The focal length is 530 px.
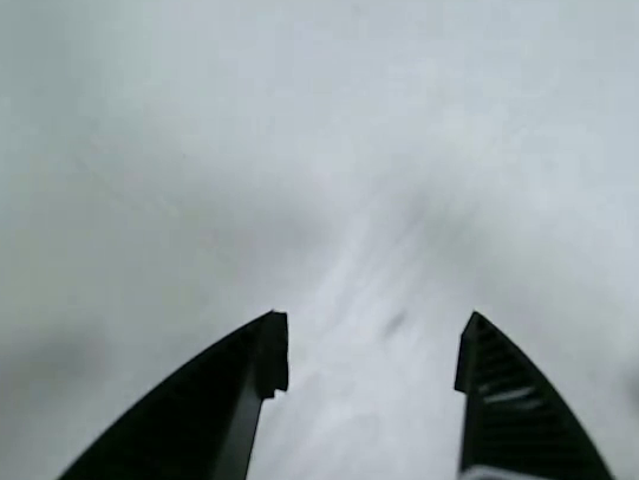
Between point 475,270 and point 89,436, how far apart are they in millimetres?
140

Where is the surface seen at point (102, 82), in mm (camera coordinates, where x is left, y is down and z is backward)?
(78, -56, -192)

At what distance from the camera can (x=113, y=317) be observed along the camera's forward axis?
16.5 centimetres

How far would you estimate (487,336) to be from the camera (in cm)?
12.0

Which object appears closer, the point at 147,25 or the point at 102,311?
the point at 102,311

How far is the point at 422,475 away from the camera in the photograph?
0.554 ft

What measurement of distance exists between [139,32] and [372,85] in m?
0.092

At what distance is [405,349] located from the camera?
18.2cm

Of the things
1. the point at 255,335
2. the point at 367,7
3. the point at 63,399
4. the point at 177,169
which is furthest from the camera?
the point at 367,7

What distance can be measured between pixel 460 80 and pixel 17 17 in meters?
0.173

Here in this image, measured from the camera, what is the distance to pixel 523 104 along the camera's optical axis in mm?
230

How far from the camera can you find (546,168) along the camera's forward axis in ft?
0.727

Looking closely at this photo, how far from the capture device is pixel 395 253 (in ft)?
0.635

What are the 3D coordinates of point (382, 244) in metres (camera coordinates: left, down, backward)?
(-0.023, 0.002, -0.194)

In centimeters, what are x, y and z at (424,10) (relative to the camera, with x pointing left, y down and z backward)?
(-4.6, -10.0, -23.6)

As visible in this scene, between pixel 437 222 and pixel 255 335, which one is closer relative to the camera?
pixel 255 335

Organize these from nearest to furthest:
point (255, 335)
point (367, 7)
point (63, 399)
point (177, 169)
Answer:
point (255, 335) < point (63, 399) < point (177, 169) < point (367, 7)

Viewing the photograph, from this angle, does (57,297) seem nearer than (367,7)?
Yes

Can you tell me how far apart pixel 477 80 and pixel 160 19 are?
132 mm

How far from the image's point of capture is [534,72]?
0.781 feet

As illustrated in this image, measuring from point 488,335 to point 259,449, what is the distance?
3.20 inches

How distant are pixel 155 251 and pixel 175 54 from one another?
0.078 metres

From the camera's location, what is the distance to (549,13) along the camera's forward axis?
0.829 feet
